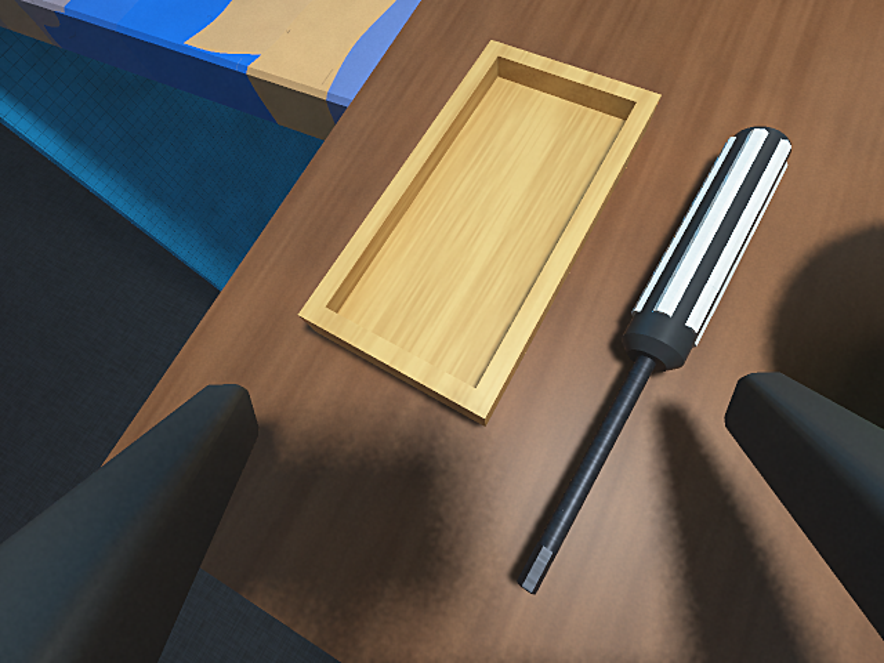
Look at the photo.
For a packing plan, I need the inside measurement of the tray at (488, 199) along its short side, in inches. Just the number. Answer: 1.9
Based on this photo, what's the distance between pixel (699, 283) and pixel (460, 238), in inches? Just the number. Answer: 2.6
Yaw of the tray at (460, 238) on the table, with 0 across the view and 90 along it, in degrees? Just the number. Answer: 60
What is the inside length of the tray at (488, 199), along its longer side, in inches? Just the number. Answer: 4.0
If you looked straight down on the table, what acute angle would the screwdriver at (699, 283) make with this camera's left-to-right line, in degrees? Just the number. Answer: 57
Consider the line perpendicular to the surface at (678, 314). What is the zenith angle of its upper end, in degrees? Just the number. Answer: 7
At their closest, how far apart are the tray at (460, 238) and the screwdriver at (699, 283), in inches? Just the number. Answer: 0.8
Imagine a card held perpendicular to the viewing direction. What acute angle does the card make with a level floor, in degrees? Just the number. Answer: 21
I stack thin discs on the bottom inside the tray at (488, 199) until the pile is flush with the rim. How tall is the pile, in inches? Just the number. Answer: 0.3
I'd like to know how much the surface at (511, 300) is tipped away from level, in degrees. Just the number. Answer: 0
